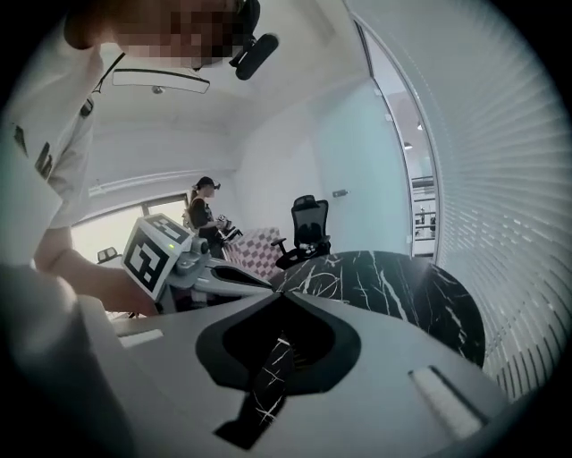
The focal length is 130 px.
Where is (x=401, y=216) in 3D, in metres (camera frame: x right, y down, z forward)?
(1.416, -0.140, 1.337)

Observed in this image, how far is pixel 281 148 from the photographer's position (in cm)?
196.5

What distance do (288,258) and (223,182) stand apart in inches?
89.64

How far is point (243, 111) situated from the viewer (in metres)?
2.110

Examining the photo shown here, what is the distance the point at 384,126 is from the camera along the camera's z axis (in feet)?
3.714

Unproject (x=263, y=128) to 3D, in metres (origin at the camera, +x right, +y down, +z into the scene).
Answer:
(-0.397, -1.737, 2.020)

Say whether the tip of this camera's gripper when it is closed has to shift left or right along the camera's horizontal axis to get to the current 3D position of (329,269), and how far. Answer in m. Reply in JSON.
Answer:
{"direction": "right", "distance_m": 0.224}

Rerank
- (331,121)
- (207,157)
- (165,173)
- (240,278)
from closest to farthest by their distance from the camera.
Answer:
(240,278), (331,121), (165,173), (207,157)

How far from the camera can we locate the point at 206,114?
1.950m

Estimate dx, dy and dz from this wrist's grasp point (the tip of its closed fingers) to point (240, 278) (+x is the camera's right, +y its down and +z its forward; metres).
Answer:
(-0.061, 0.025, 0.084)

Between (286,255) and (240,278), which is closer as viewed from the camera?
(240,278)

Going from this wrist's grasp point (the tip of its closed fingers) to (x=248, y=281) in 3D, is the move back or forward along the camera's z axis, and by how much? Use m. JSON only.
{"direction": "forward", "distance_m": 0.082}

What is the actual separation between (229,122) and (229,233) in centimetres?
256.5

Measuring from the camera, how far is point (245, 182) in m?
2.606

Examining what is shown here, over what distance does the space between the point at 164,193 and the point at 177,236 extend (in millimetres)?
2978

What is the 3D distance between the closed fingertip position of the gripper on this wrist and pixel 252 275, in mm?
100

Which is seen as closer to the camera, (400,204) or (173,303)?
(173,303)

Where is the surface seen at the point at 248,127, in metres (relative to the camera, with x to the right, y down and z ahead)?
(-0.729, -1.926, 2.180)

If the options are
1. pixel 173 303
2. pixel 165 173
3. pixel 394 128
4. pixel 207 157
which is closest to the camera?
pixel 173 303

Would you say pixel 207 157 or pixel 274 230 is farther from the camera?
pixel 207 157

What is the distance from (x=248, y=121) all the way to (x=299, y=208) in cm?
202.6

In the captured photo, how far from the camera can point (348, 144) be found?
1442 millimetres

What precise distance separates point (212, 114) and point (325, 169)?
2552 millimetres

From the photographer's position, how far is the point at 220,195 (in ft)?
8.844

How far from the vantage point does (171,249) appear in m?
0.108

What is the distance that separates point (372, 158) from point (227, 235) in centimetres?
204.7

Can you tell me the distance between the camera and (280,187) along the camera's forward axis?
2.192 m
